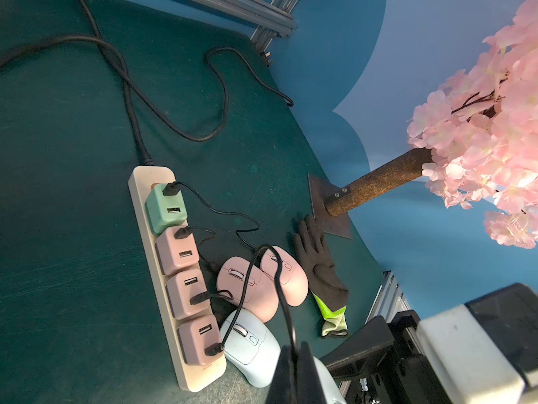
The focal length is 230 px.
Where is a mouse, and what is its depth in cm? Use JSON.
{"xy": [252, 348], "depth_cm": 28.3}
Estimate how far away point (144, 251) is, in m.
0.26
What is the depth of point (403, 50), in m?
0.46
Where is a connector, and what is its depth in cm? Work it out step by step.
Position in the image: (165, 206)
Edges: (146, 212), (183, 201)
Span in pixels = sqrt((183 - 146)^2 + (212 - 201)^2) = 39 px
Actual span: about 4.1 cm
Distance = focal length * actual span / span in pixels = 230 * 4.1 / 39 = 24.2 cm
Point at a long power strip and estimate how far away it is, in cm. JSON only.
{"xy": [194, 377], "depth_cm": 23.6}
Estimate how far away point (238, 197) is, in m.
0.38
